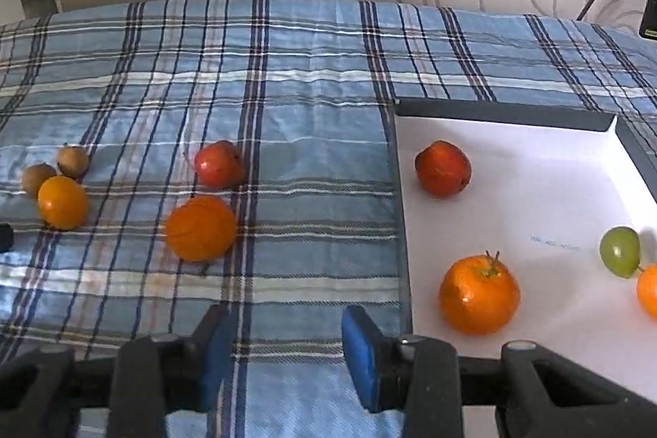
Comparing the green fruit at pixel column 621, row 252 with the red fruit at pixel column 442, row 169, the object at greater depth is the red fruit.
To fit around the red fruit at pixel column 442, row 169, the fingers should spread 3.4 cm.
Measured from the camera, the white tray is 30.5 cm away.
